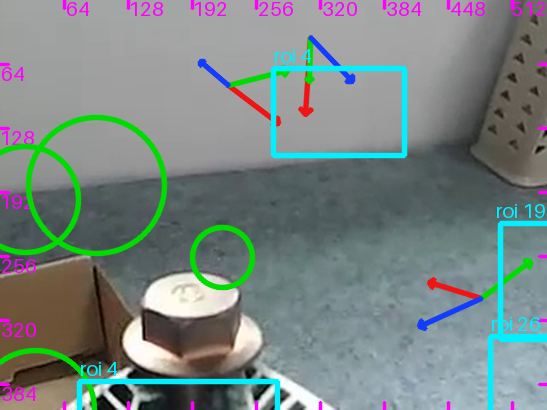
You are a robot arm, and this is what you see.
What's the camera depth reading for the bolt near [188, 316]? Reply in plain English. The bolt near [188, 316] appears at a camera distance of 12 cm.
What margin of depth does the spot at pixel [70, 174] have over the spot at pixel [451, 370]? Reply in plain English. The distance from the camera to the spot at pixel [70, 174] exceeds that to the spot at pixel [451, 370] by 8 cm.
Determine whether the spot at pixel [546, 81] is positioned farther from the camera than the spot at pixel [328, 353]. yes
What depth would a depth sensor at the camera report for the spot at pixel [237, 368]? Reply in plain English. The distance between the lens and the spot at pixel [237, 368] is 12 cm.
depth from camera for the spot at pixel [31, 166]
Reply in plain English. The picture puts the spot at pixel [31, 166] at a depth of 51 cm.
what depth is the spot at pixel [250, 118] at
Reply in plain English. In this image, the depth of the spot at pixel [250, 118] is roughly 58 cm.
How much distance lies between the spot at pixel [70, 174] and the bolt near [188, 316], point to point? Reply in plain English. The 3D distance between the spot at pixel [70, 174] and the bolt near [188, 316] comes to 44 cm.
